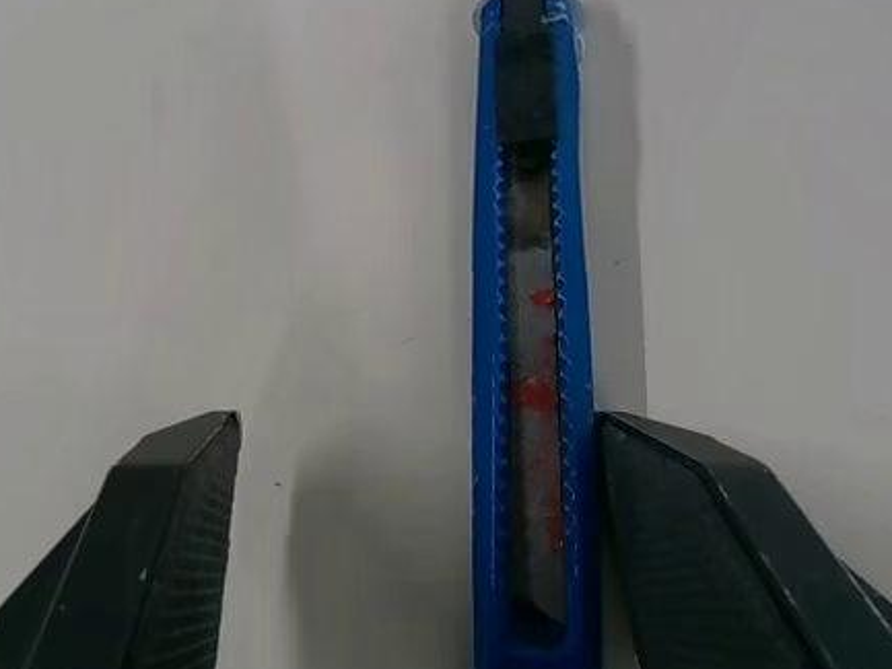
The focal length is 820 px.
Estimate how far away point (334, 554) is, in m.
0.105
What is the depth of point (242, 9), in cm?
15.8
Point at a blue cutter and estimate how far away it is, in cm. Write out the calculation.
Pixel: (536, 472)
Edges: (474, 367), (590, 364)
Apparent span = sqrt((590 - 474)^2 + (367 - 364)^2) = 116 px
Actual span: about 1.4 cm
Depth = focal length * actual span / apparent span = 820 * 1.4 / 116 = 9.9 cm
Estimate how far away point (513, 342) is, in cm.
10.5
